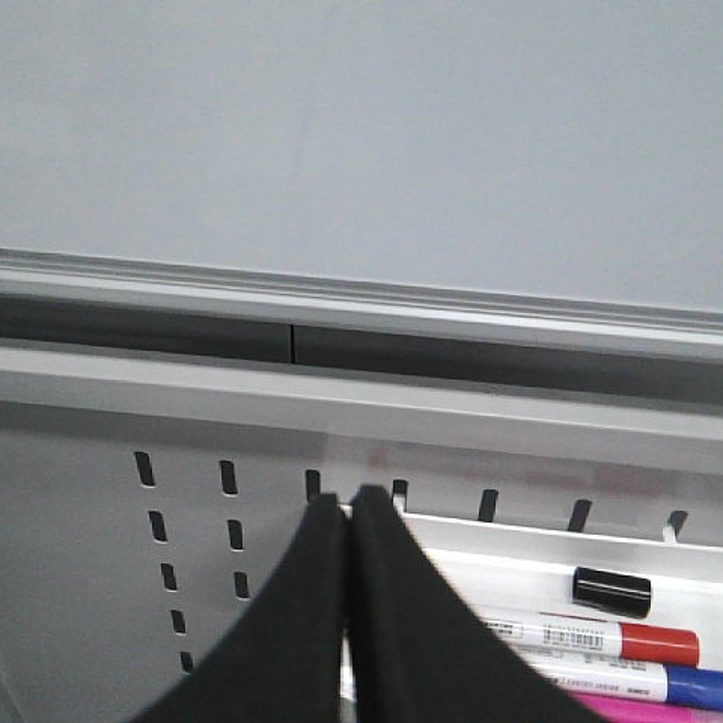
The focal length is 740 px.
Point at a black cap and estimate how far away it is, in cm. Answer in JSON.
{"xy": [615, 589], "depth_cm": 33.8}
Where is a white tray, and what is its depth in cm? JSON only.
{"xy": [707, 565], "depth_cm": 34.6}
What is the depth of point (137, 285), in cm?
28.4
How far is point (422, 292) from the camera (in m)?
0.274
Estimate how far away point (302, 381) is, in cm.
30.9
